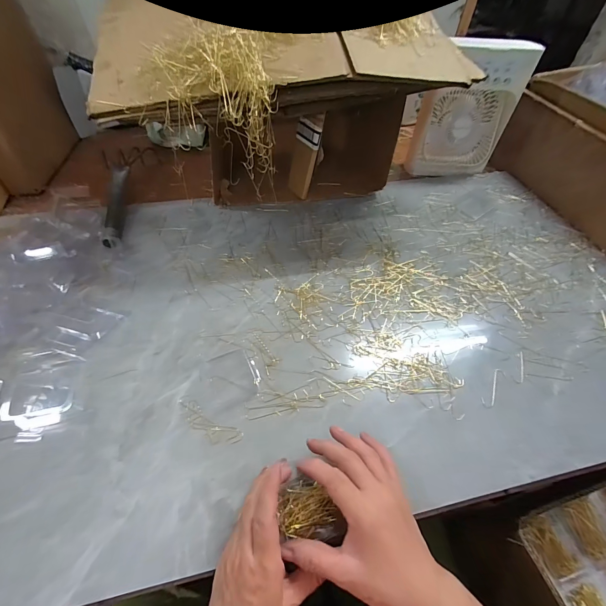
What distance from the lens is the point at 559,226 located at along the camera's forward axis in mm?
653

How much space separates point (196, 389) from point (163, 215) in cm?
37.8

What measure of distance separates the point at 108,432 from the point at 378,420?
1.034 feet

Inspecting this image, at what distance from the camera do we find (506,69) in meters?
0.612

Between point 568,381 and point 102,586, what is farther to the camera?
point 568,381

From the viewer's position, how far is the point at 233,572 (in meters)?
0.252

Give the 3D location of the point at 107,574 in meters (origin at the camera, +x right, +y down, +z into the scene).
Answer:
(-0.177, 0.246, 0.281)

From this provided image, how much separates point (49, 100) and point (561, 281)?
112.4 cm

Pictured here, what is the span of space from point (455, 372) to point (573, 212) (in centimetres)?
55.9

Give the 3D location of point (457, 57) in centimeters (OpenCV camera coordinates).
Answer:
(22.9, -36.5, 46.2)

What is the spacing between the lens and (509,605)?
436 mm

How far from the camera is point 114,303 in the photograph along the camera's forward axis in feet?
1.544

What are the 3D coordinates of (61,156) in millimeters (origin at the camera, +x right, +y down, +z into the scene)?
(-576, -349, 740)

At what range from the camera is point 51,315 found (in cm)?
44.3

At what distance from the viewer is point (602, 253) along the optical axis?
0.598 meters

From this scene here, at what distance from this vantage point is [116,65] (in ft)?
1.414

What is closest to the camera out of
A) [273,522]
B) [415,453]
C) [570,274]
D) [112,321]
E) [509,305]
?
[273,522]

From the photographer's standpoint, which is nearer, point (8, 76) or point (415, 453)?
point (415, 453)

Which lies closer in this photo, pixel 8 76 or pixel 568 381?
pixel 568 381

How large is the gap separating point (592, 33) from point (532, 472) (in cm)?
176.8

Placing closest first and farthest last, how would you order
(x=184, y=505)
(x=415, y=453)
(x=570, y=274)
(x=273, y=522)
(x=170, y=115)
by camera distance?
1. (x=273, y=522)
2. (x=184, y=505)
3. (x=415, y=453)
4. (x=170, y=115)
5. (x=570, y=274)

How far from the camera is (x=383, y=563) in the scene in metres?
0.242

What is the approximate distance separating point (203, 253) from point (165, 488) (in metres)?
0.363
